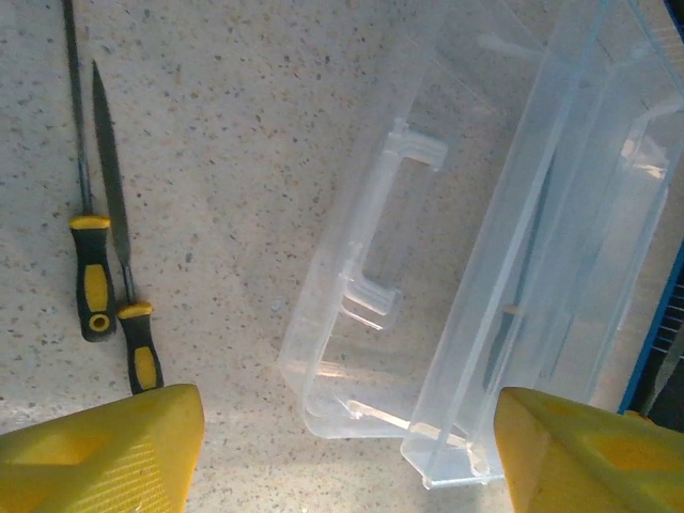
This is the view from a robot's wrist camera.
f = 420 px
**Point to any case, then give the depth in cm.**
column 481, row 267, 18.1 centimeters

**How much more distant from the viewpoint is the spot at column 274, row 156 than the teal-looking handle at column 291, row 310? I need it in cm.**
can't see any teal-looking handle

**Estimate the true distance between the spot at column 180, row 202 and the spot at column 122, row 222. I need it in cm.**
3.0

